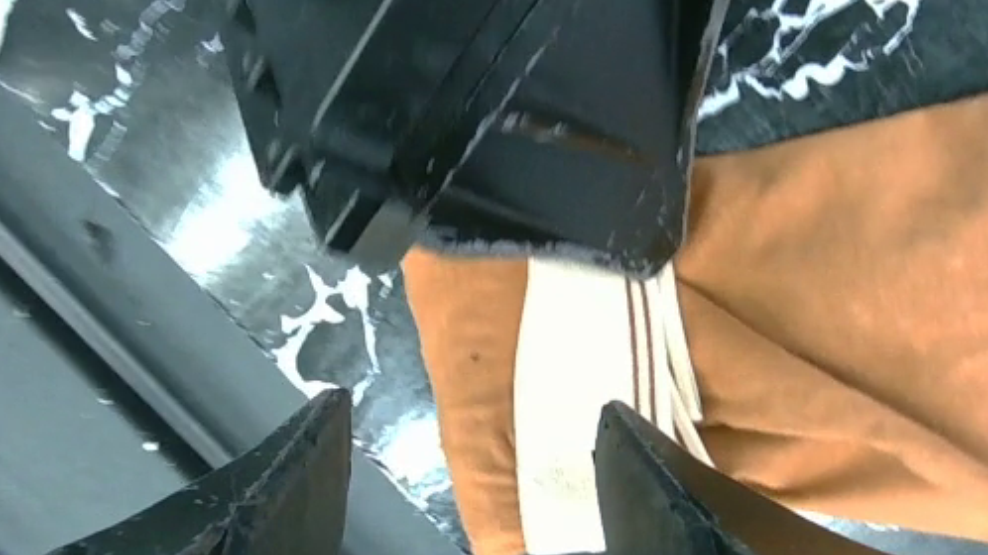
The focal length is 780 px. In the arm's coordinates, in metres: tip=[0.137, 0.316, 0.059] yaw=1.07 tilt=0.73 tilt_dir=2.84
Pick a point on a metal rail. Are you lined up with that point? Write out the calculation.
Metal rail: at (123, 353)
Where the gripper would land, going straight down: (489, 386)
Offset right in the picture ≈ -0.110 m
Offset up in the picture ≈ -0.001 m
Picture right, in the arm's axes = (cos(yaw), sin(yaw)) = (cos(1.07), sin(1.07)) = (0.480, 0.877)
Picture up, in the arm's axes = (-sin(yaw), cos(yaw)) = (-0.877, 0.480)
Move = offset right · picture right + offset up · picture up = -0.110 · (0.480, 0.877) + (-0.001) · (-0.877, 0.480) = (-0.052, -0.097) m
Target = tip + move = (0.137, 0.316) + (-0.052, -0.097) = (0.085, 0.219) m
Length of the move = √((-0.052)² + (-0.097)²) = 0.110 m
Lined up (within 0.02 m)? 0.110 ≥ 0.02, so no
